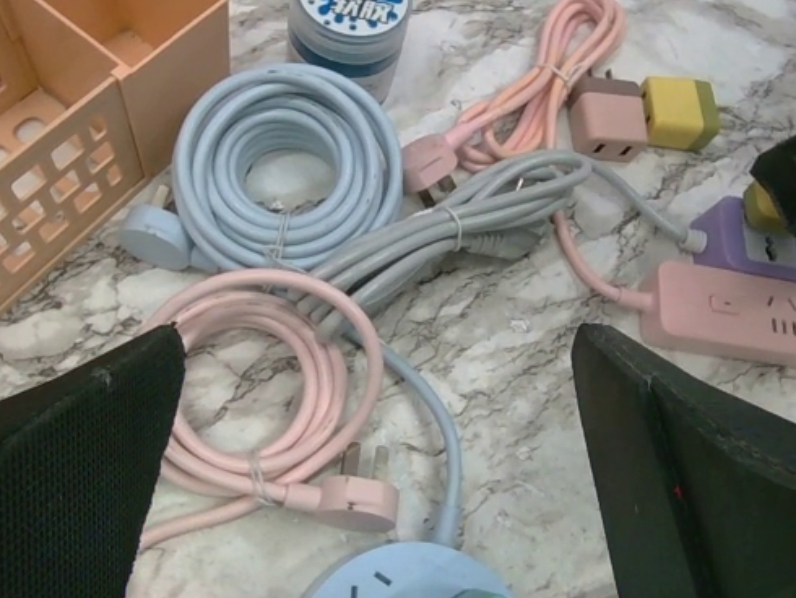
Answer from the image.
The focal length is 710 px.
Moving the purple socket strip at (748,251) only sideways to close the gap with the plug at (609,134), does it go left or right?
Answer: left
If the frame were rotated by two half-turns, where would the plug sit relative to the purple socket strip at (748,251), right or left?
Answer: left
In the camera view, which side of the pink power strip at (728,316), right or left, faces toward the gripper?
Answer: left
